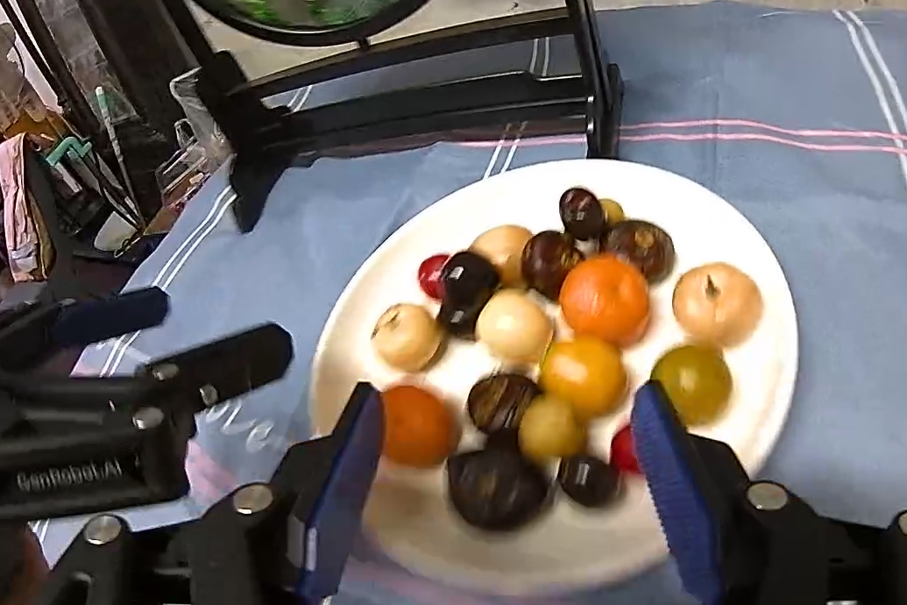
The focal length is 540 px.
Prompt: A person stands in front of the camera, facing it. Which of their hands, right or left, is nearer to the orange @ <603, 298>?
Response: left

Prompt: If the camera wanted to lean toward the orange @ <603, 298>, which way would it lean, right or left?
Response: right

